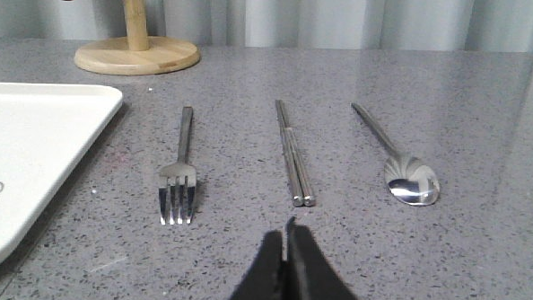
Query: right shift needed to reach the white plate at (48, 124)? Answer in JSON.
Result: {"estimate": false}
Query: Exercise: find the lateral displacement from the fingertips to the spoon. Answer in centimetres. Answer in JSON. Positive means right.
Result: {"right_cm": 8.7}
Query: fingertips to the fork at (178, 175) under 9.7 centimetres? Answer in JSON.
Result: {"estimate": false}
